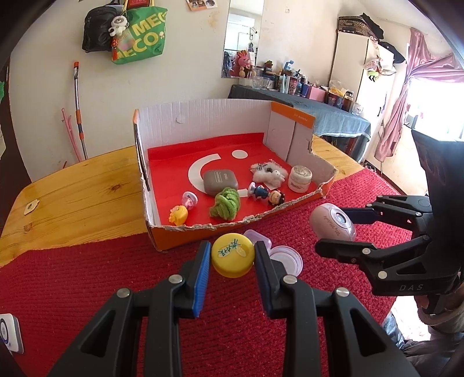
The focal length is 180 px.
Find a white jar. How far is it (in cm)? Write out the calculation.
Pixel: (300, 178)
Edge pixels: (288, 174), (310, 183)
Span in pixels = √((310 - 288)² + (183 - 174)²) = 24 px
Actual span ≈ 3.6 cm
Depth = focal length · actual span / span in pixels = 180 · 3.6 / 24 = 27.0 cm
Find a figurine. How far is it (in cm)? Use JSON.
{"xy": [267, 195], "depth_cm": 24.4}
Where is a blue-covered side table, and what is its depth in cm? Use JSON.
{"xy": [333, 116], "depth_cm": 88.7}
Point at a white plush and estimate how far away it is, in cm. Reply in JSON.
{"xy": [270, 173], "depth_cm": 28.0}
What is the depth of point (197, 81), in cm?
108.0
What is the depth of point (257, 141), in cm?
38.8
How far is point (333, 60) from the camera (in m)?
1.264
